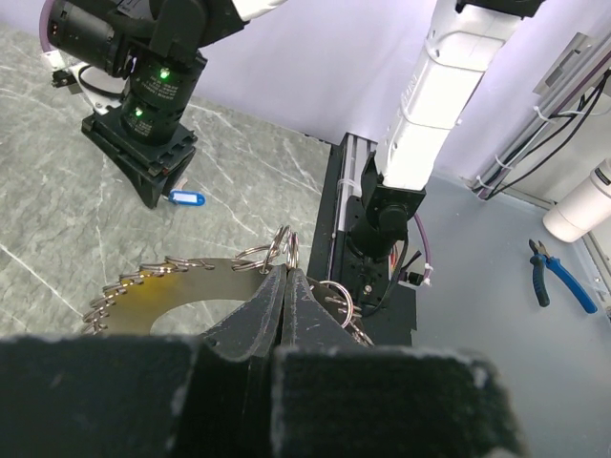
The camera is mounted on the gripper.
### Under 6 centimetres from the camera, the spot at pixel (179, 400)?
yes

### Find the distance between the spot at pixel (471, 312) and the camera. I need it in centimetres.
54.4

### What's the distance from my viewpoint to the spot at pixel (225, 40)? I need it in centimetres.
65.3

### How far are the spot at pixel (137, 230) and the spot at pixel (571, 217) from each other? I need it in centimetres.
76.7

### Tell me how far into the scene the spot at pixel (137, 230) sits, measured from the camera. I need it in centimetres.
46.1

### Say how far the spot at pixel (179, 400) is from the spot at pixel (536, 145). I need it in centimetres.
81.7

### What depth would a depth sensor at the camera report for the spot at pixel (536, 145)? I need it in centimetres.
69.4

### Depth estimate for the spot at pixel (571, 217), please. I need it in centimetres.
71.6

